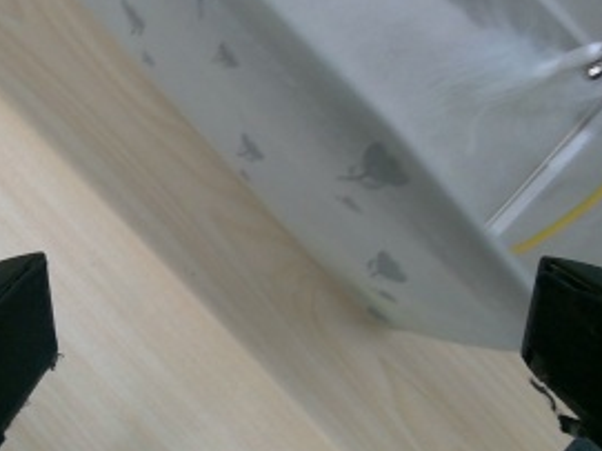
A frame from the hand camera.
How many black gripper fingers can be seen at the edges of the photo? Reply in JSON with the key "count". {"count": 2}
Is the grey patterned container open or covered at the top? It is open at the top, with its inside in view.
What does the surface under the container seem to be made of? Light wood or a wood-look laminate
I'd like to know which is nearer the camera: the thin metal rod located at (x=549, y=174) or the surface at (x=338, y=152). the surface at (x=338, y=152)
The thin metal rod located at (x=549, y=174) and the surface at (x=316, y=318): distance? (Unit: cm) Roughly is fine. 21 centimeters
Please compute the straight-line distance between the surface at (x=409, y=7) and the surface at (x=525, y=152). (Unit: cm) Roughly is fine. 14 centimeters
